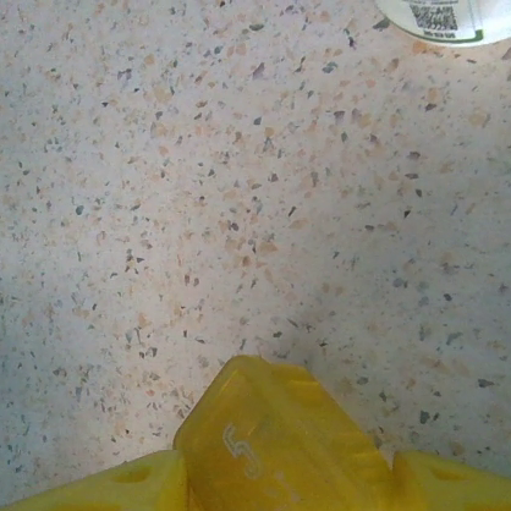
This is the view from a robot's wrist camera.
Q1. Gripper needs to go left or right to reach the white bottle?
A1. Right.

Q2. In the direction the gripper is pointing, how far off is the white bottle, in centimeters?
A2. 3.4 centimetres.

